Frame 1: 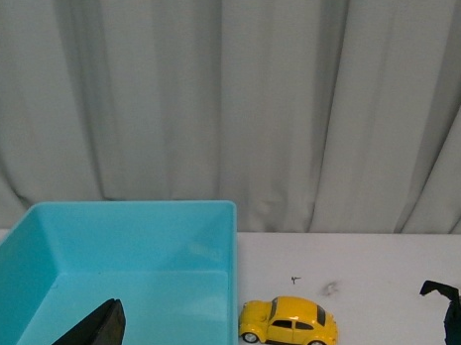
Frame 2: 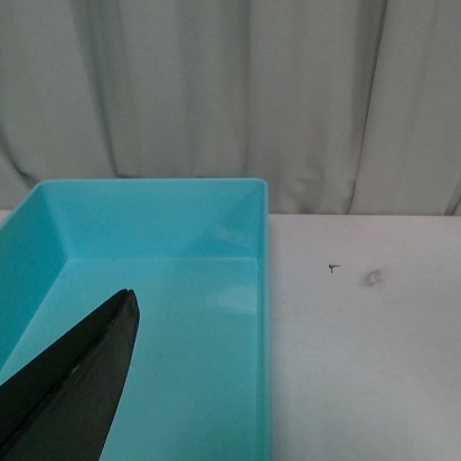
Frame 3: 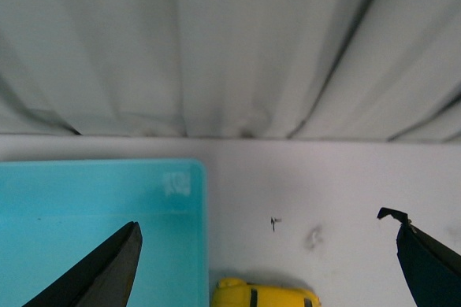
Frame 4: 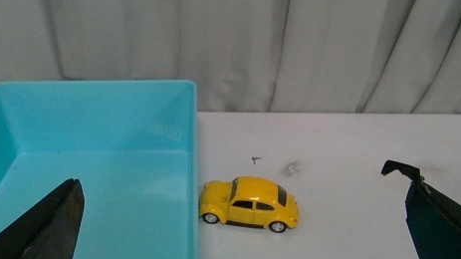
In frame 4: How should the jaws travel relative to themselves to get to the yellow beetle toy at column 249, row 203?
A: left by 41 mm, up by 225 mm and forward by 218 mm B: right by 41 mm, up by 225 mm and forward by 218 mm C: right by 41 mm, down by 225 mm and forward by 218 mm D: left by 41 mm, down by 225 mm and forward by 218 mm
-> C
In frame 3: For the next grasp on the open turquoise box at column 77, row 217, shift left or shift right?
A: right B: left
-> B
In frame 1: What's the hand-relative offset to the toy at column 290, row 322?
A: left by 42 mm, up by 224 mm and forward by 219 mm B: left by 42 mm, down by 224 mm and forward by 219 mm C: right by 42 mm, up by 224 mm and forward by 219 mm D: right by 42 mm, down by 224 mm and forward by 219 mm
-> D
